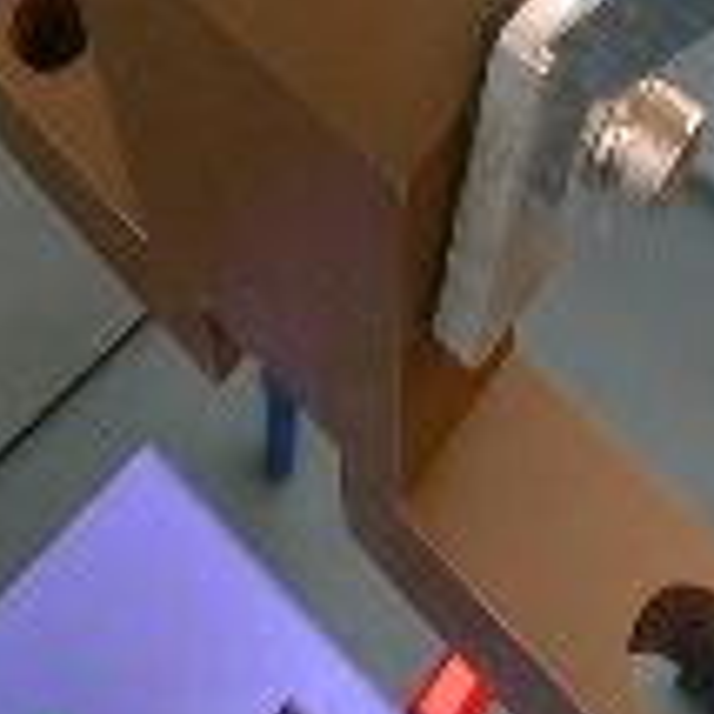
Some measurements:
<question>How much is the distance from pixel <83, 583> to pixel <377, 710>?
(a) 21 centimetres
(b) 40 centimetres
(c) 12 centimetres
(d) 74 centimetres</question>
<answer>c</answer>
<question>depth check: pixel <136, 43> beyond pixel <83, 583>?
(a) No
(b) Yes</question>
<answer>a</answer>
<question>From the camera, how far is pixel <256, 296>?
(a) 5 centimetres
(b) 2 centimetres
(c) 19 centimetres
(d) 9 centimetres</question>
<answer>c</answer>
